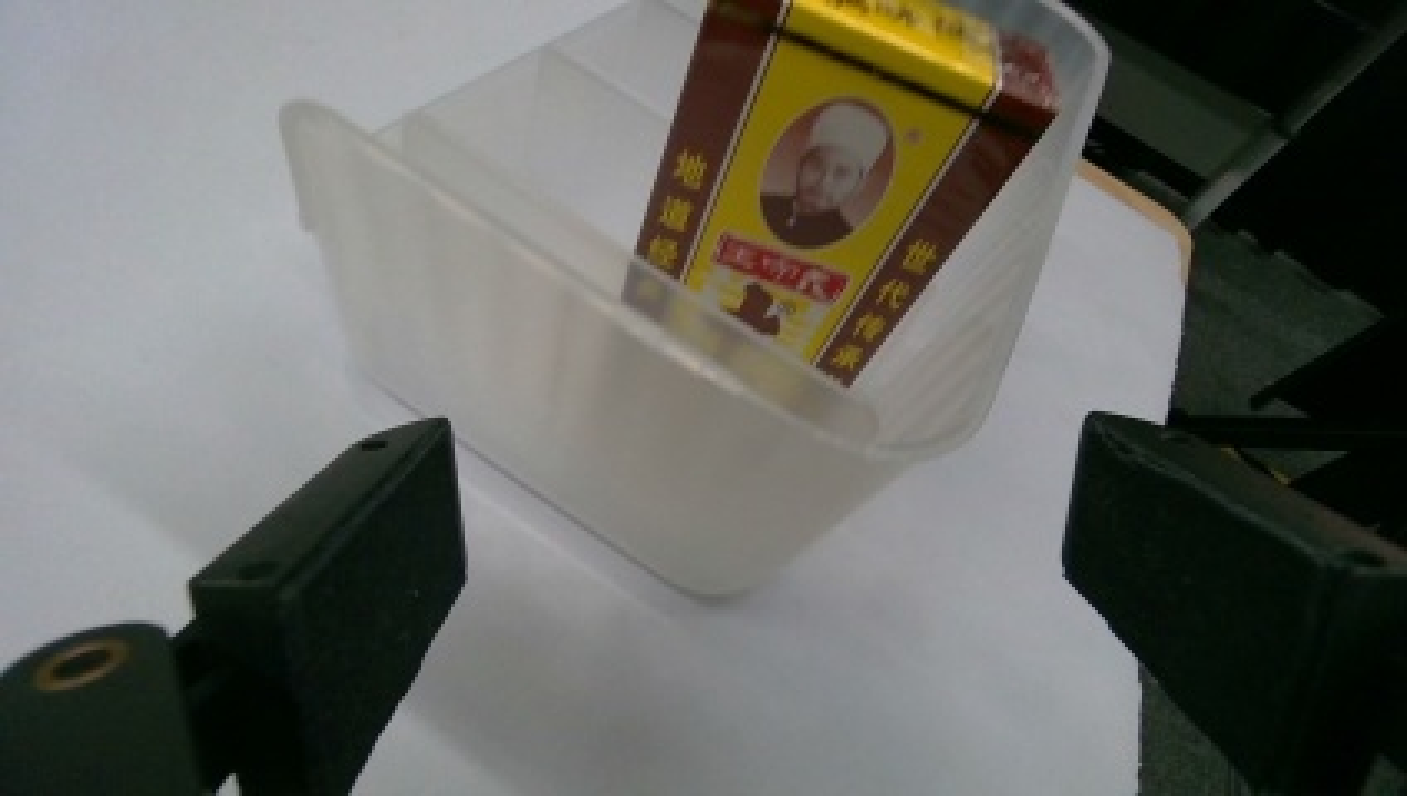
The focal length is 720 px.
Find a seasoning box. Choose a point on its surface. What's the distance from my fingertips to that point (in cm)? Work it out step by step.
Where the fingertips would meet: at (759, 439), depth ≈ 11.2 cm
Seasoning box: at (867, 111), depth ≈ 12.3 cm
Ahead = object depth - fingertip depth = 12.3 - 11.2 = 1.1 cm
Right of the fingertips ≈ 2.0 cm
Down from the fingertips ≈ -5.6 cm
Distance = √(ahead² + right² + down²) = √(1.1² + 2.0² + (-5.6)²) = 6.0 cm
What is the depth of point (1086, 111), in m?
0.218
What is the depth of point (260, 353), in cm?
18.9
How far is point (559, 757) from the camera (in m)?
0.157
